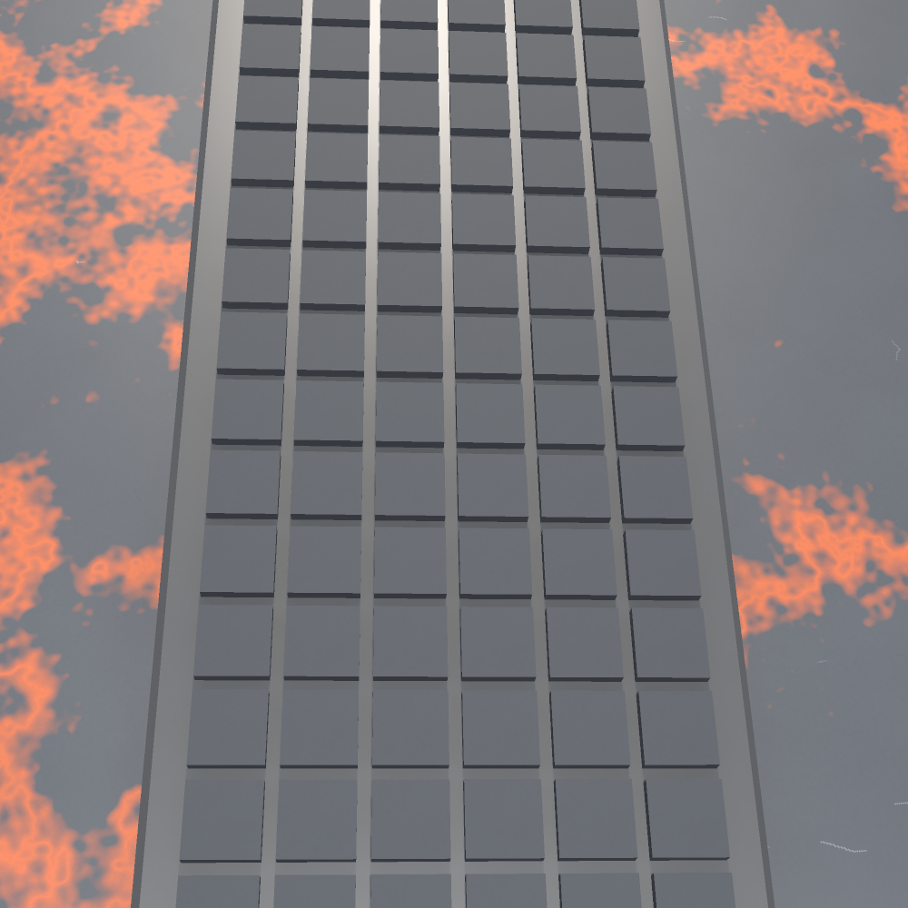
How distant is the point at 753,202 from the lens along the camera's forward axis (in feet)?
1.23

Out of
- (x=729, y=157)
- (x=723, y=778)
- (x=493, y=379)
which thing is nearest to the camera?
(x=723, y=778)

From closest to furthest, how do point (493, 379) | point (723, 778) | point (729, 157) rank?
point (723, 778) < point (493, 379) < point (729, 157)

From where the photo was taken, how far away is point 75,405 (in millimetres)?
333

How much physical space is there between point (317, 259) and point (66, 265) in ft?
0.23

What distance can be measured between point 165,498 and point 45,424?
3.6 cm

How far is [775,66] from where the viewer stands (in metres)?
0.40

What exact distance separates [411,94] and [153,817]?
199 mm

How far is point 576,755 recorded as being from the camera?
282 mm

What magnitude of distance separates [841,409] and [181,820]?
19.1cm

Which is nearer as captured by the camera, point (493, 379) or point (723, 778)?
point (723, 778)

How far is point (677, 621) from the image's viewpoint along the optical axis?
0.977 ft

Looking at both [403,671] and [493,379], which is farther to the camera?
[493,379]

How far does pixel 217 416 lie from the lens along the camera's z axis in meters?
0.31

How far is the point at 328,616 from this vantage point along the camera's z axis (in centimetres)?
29.3

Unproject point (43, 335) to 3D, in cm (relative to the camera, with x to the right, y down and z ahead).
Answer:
(-10.4, -3.0, 34.1)

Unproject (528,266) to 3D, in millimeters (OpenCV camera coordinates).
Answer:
(19, -48, 342)

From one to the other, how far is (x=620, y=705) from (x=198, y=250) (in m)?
0.15

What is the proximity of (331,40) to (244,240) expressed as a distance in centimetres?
7.1

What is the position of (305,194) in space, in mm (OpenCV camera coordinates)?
(-38, -67, 346)

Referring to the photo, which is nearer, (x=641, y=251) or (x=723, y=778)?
(x=723, y=778)

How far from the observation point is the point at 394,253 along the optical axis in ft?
1.11

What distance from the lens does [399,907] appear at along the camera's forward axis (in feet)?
0.87
